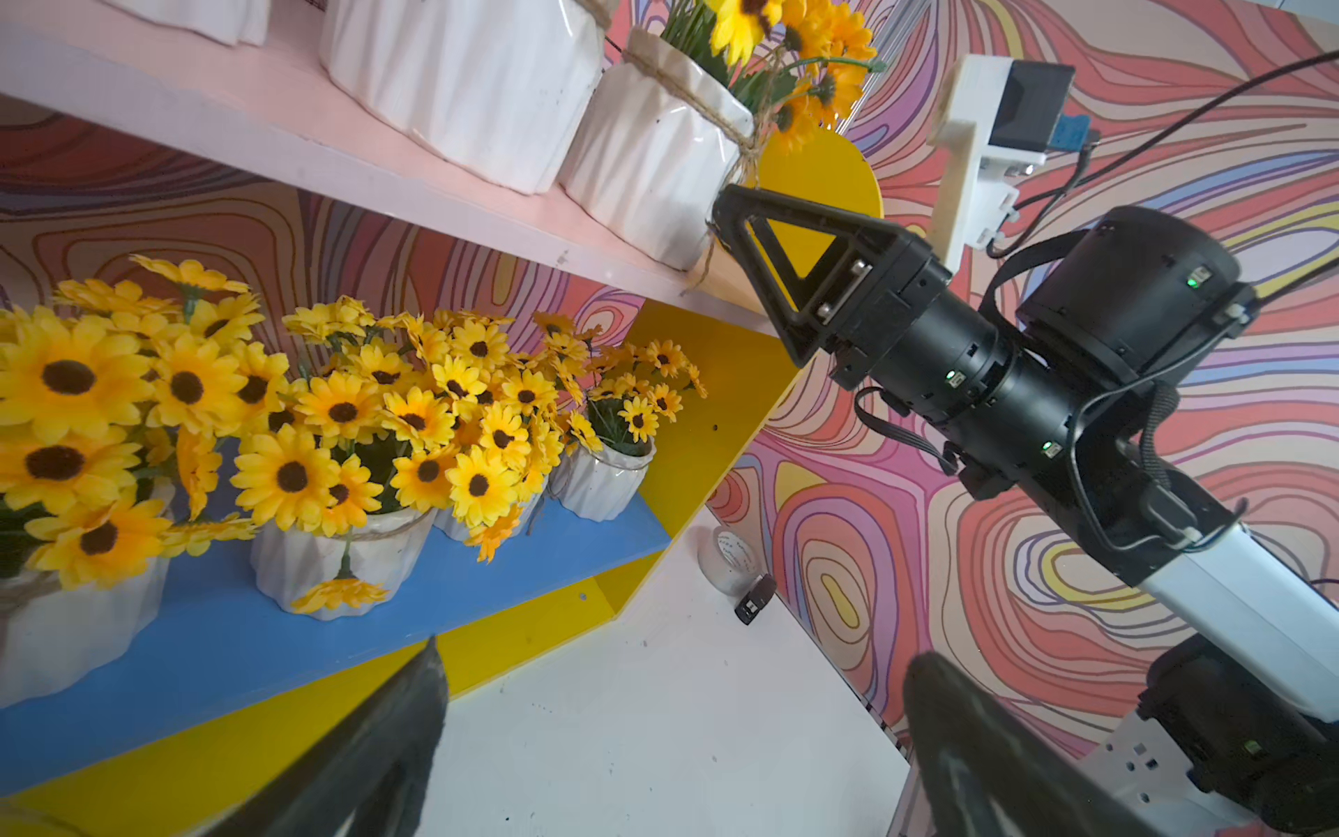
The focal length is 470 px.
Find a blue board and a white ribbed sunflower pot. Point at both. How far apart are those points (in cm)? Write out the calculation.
Blue board: at (220, 652), depth ≈ 24.3 cm
White ribbed sunflower pot: at (476, 74), depth ≈ 15.8 cm
Offset across the image ≈ 28.1 cm
Depth offset = 24.3 − 15.8 = 8.5 cm
Distance = √(offset across the image² + depth offset²) = √(28.1² + 8.5²) = 29.4 cm
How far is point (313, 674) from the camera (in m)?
0.262
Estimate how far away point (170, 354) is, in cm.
17.0
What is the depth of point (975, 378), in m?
0.231
